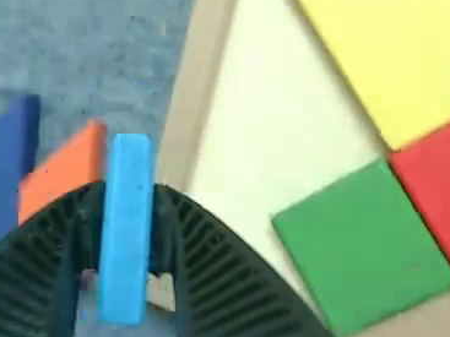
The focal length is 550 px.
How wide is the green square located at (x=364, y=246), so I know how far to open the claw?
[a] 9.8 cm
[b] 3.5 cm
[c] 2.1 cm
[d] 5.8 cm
b
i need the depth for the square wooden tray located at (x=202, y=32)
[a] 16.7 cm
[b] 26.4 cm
a
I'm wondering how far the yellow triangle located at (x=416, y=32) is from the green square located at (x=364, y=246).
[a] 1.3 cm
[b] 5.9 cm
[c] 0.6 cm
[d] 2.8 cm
b
